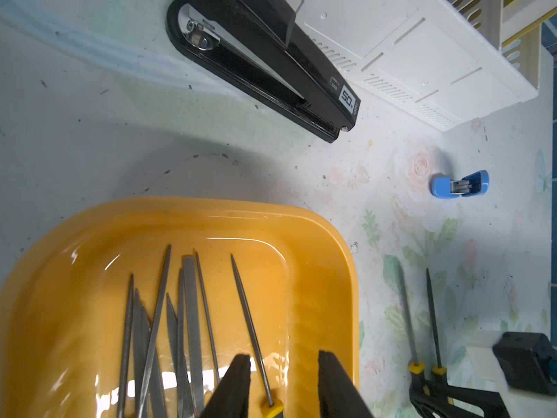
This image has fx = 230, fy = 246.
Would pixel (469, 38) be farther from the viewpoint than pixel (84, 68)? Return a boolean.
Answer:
True
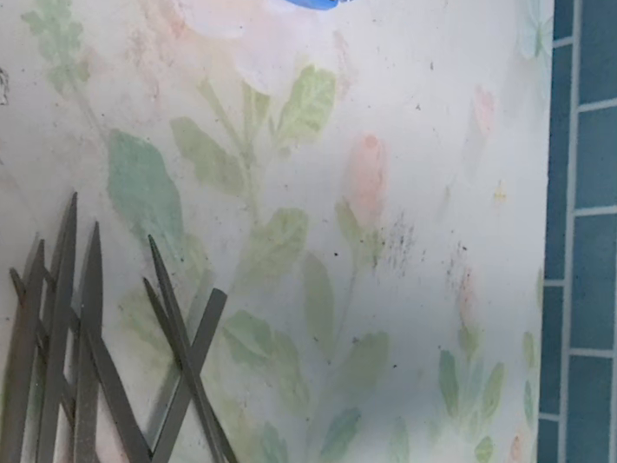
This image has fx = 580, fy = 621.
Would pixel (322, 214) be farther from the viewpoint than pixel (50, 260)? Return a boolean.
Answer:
True
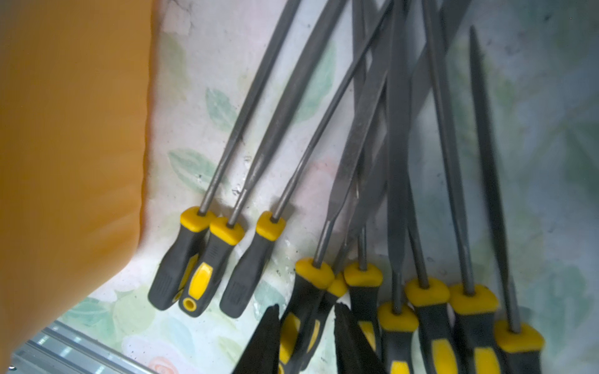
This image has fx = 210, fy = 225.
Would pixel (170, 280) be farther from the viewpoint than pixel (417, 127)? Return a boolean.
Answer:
True
